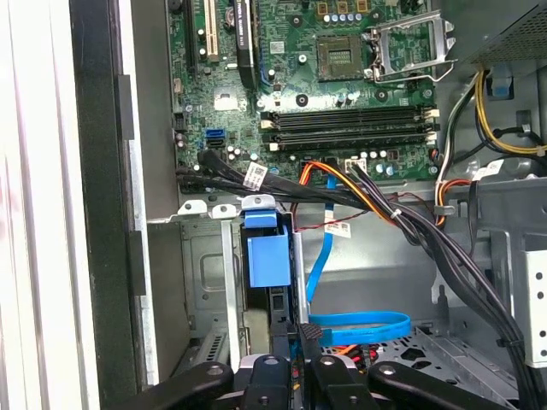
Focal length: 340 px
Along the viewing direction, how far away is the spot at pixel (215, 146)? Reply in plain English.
31.1 cm or so.
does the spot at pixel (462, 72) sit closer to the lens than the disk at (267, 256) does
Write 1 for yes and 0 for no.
0
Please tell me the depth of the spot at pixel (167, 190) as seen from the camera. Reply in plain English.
Estimated at 27.2 cm.
